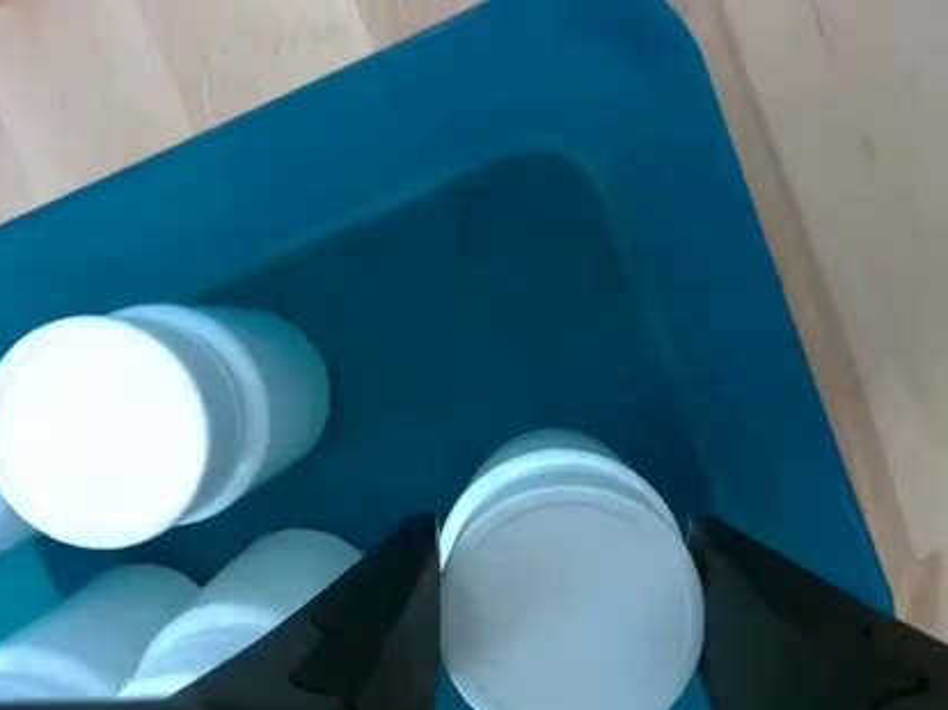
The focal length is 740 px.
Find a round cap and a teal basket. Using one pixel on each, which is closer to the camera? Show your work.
Round cap: at (95, 424), depth ~ 11.0 cm
Teal basket: at (477, 207), depth ~ 17.4 cm
Compare the depths: 11.0 < 17.4
Closer to the camera: round cap
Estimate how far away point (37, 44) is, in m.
0.170
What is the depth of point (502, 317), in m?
0.178
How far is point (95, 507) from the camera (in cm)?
11.1
